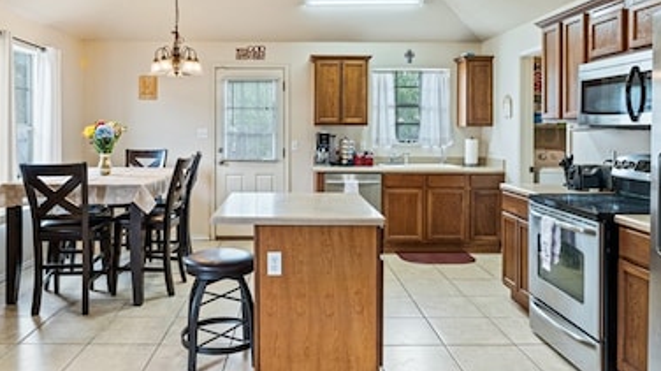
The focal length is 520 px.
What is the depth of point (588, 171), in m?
3.457
